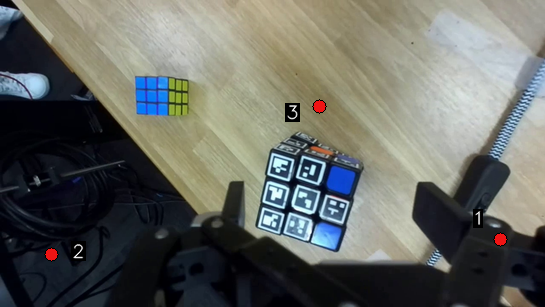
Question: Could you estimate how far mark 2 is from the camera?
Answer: 1263 millimeters

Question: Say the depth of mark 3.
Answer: 227 millimeters

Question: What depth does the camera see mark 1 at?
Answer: 104 millimeters

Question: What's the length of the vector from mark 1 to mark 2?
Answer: 1554 millimeters

